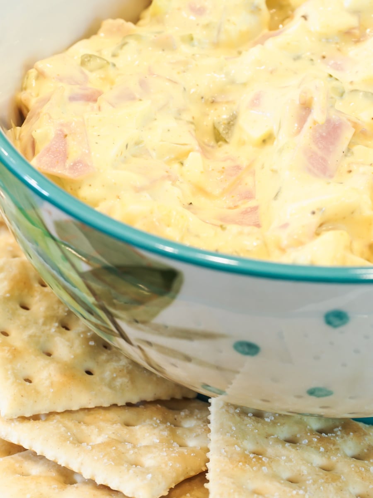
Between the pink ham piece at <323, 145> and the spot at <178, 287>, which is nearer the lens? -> Going with the spot at <178, 287>.
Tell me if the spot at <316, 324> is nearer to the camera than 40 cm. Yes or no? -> yes
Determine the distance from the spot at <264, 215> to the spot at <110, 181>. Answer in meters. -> My estimate is 0.041 m.
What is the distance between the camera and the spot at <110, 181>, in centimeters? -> It's 25.1 cm away.
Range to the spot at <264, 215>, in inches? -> Approximately 10.0 in.
